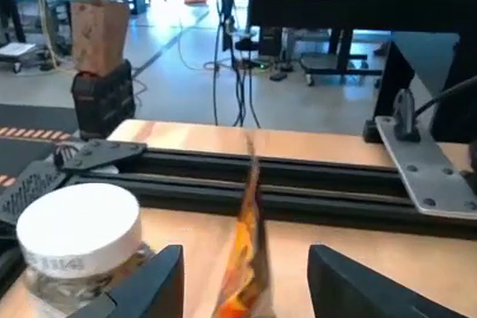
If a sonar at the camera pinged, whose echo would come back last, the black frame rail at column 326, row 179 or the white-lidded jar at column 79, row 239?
the black frame rail
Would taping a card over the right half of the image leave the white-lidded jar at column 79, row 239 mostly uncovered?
yes
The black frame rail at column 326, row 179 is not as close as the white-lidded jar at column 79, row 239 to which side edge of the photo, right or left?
left
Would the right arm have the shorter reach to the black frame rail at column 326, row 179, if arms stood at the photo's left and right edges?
yes
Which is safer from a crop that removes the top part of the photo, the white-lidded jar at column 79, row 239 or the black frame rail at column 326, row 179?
the white-lidded jar
